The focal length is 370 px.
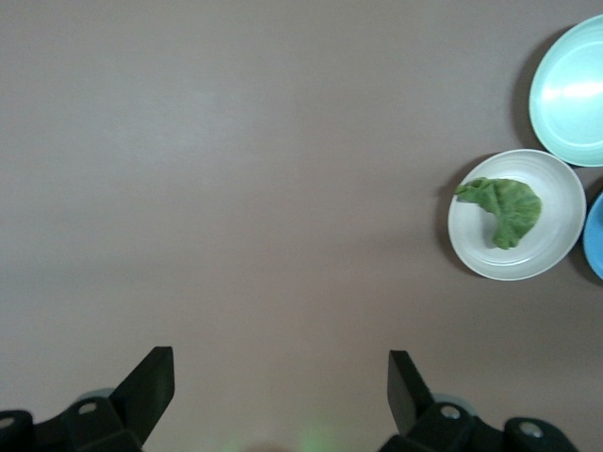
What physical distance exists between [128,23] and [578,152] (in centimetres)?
67.6

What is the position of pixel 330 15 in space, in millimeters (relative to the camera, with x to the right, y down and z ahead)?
(36, -301, 509)

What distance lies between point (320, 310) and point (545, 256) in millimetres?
362

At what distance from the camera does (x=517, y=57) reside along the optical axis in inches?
20.18

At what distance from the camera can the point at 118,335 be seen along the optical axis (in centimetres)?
63.6

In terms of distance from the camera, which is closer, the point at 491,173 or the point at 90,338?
the point at 491,173

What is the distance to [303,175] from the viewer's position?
56.0cm

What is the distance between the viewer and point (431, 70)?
52.0cm

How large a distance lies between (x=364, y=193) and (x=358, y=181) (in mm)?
21

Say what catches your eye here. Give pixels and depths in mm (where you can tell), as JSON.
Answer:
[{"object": "beige plate", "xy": [556, 247], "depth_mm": 554}, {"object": "lettuce", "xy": [504, 209], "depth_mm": 541}, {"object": "blue plate", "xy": [595, 234]}, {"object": "mint-green plate", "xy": [574, 93], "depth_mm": 514}]

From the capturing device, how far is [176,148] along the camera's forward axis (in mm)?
558

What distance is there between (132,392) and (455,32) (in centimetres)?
57.7

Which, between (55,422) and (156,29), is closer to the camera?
(55,422)

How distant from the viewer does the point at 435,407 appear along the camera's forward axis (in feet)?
0.354

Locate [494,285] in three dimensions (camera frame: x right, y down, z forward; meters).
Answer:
(0.309, 0.091, 0.592)

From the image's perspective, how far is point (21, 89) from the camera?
1.792 ft

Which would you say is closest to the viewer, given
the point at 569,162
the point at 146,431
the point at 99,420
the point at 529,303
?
the point at 99,420

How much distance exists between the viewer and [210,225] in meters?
0.584
